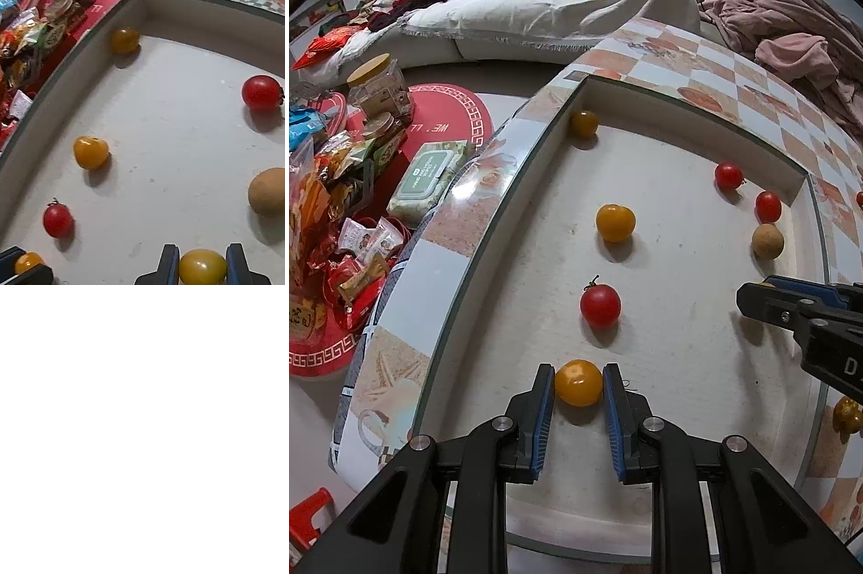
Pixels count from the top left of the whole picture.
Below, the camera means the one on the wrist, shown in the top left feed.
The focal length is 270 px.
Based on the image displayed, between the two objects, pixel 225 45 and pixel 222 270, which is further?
pixel 225 45

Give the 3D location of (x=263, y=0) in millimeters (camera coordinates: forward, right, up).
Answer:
(184, 89, 119)

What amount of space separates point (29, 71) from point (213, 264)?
0.516m

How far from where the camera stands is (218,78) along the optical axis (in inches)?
6.57

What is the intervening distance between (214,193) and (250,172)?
22 millimetres

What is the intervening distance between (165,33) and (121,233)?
0.151m

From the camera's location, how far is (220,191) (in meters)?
0.138

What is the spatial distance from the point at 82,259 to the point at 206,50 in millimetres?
161

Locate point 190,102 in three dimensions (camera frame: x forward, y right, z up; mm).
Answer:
(167, 29, 25)

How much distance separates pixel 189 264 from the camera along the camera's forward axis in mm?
108

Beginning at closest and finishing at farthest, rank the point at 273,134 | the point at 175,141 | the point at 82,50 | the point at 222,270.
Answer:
the point at 222,270
the point at 273,134
the point at 175,141
the point at 82,50

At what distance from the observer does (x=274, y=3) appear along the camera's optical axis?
0.587 ft

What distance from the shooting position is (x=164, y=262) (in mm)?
100

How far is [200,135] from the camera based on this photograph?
156mm

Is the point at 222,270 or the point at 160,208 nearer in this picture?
the point at 222,270

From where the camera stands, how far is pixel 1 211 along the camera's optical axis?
194mm

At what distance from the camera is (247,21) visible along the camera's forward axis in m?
0.152
